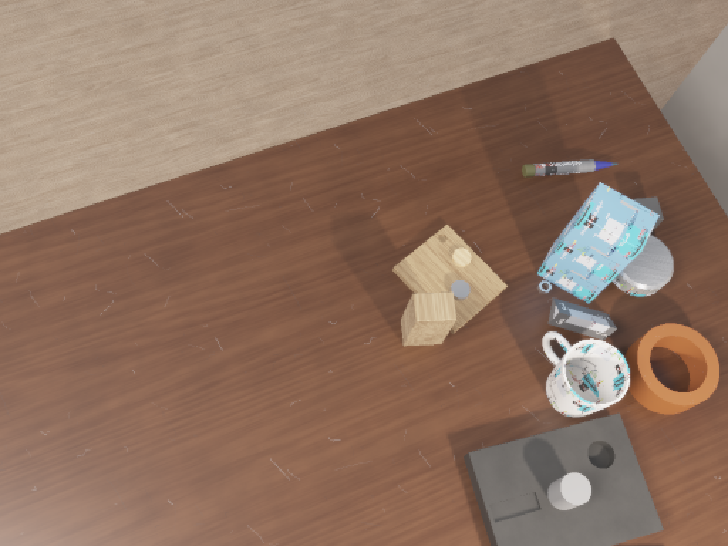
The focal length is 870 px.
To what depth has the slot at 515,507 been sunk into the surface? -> 0.4 cm
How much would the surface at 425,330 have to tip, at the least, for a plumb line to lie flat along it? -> 0°
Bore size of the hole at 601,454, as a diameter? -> 3.5 cm
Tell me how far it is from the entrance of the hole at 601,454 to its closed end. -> 1.9 cm
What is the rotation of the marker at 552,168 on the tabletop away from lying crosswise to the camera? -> 8°
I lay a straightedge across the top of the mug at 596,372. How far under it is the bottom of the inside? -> 8.5 cm
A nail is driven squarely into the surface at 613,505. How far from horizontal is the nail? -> 90°
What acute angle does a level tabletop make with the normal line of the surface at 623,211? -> 90°
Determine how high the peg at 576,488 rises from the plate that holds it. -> 4.8 cm
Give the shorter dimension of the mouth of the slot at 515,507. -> 2.1 cm
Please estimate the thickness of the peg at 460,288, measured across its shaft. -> 2.6 cm
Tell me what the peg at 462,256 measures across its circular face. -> 2.6 cm
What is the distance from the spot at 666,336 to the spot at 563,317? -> 13.3 cm
